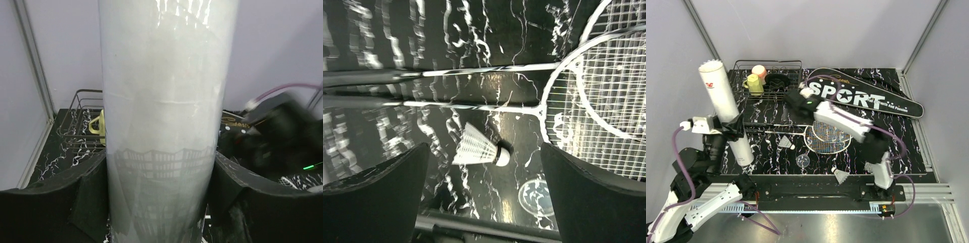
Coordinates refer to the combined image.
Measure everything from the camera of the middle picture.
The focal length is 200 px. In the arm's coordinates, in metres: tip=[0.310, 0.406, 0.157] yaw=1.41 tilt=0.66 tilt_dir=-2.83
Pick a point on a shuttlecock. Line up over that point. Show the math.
Shuttlecock: at (477, 150)
Where the gripper would land: (517, 111)
Offset right in the picture ≈ -0.051 m
Offset up in the picture ≈ -0.054 m
Picture right, in the arm's axes = (cos(yaw), sin(yaw)) = (cos(1.41), sin(1.41)) = (0.160, 0.987)
Picture up, in the arm's axes = (-sin(yaw), cos(yaw)) = (-0.987, 0.160)
Move = offset right × picture right + offset up × picture up = -0.051 × (0.160, 0.987) + (-0.054) × (-0.987, 0.160) = (0.045, -0.059) m
Goal = tip + move = (0.310, 0.406) + (0.045, -0.059) = (0.355, 0.347) m
Length of the move = √(0.045² + (-0.059)²) = 0.074 m
Lined up before moving (within 0.02 m)? 0.074 ≥ 0.02, so no
